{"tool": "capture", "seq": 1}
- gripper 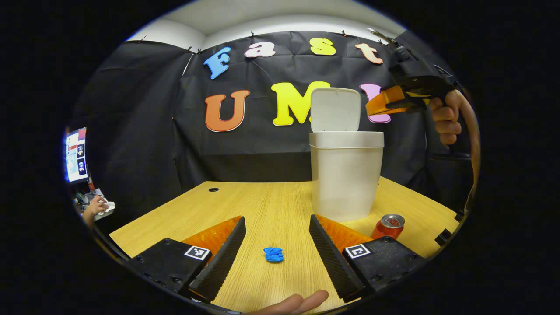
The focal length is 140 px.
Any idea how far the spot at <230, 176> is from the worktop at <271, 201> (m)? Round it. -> ~0.37 metres.
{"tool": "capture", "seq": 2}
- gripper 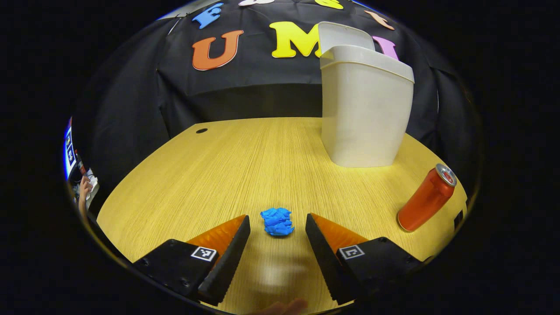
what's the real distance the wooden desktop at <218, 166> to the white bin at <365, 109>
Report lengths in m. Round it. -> ~0.31 metres.
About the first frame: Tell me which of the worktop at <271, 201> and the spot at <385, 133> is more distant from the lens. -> The spot at <385, 133>.
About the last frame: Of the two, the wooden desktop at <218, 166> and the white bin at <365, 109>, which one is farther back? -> The wooden desktop.
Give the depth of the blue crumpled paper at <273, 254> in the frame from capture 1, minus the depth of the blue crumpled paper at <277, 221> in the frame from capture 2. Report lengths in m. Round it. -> 0.06 metres.
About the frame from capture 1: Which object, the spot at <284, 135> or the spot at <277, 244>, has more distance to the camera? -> The spot at <284, 135>.
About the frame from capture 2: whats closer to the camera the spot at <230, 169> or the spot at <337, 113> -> The spot at <337, 113>.
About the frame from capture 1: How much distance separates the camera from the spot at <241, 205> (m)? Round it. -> ~0.45 metres.
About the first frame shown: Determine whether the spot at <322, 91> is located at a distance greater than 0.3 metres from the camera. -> Yes.
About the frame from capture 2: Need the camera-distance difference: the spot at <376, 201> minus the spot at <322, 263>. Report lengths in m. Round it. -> ~0.10 metres.
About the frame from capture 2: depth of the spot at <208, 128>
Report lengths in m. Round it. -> ~0.52 metres.
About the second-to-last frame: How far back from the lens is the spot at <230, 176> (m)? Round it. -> ~0.75 metres.
